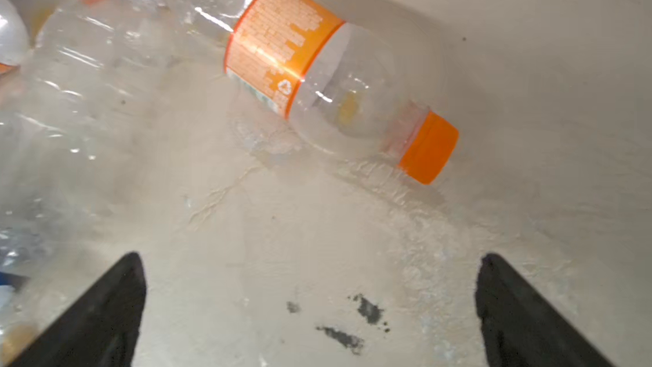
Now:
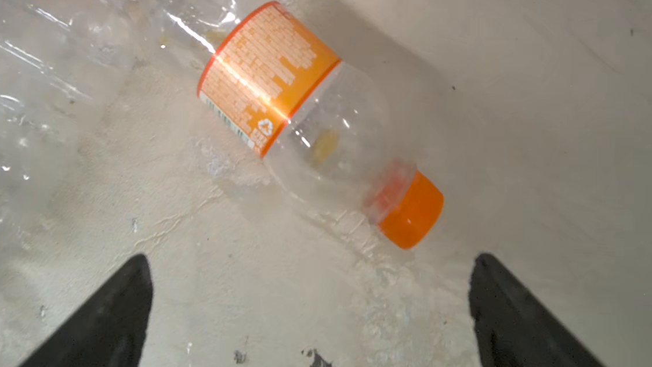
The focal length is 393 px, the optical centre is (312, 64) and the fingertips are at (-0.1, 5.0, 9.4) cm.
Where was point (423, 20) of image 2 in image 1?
out of view
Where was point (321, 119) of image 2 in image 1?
[342, 83]
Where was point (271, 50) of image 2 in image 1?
[281, 19]
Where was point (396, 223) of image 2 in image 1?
[414, 159]
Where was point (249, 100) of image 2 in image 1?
[267, 66]
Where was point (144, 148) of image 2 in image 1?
[188, 134]
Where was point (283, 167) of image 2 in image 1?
[309, 128]
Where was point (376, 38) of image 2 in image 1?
[383, 5]
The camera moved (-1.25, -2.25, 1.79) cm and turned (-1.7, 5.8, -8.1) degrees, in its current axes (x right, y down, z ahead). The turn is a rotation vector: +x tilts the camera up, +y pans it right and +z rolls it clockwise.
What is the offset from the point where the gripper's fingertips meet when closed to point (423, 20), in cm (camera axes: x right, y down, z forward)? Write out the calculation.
In image 1: out of view, so can't triangulate
Estimated depth ≈ 23.1 cm
Right of the camera ≈ 6.5 cm
Down from the camera ≈ -2.4 cm
From the fingertips = (right, down, depth) - fingertips = (6.5, -2.4, 23.1) - (-0.1, 5.0, 9.4) = (6.6, -7.4, 13.7) cm
Would closing now pinch that exact spot? no
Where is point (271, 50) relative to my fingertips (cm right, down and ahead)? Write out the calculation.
In image 1: (281, 19)
Lens distortion: small
With the camera's turn undone = (281, 19) rotated by (1.7, -5.8, 8.1) degrees = (248, 0)
Parallax in y = 0 - 50 = -50 px
Pixels from centre = 0 - 64 = -64 px
Depth = (focal length * move down - pixels from centre * move ahead) / parallax = (393 * (-2.25) - (-64) * 1.79) / (-50) = (-884.25 - (-114.56)) / (-50) = -769.69 / (-50) = 15.4 cm
Right of the camera = (x - centre x) * depth / focal length = (271 - 312) * 15.4 / 393 = -1.6 cm
Down from the camera = (y - centre y) * depth / focal length = (50 - 64) * 15.4 / 393 = -0.5 cm
From the fingertips = (right, down, depth) - fingertips = (-1.6, -0.5, 15.4) - (-0.1, 5.0, 9.4) = (-1.5, -5.5, 6.0) cm
Would closing now pinch that exact spot? no
